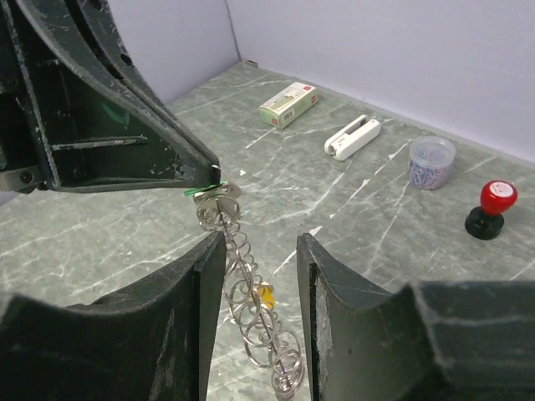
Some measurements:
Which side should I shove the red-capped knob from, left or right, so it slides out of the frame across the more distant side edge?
right

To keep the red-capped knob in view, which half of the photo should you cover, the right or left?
left

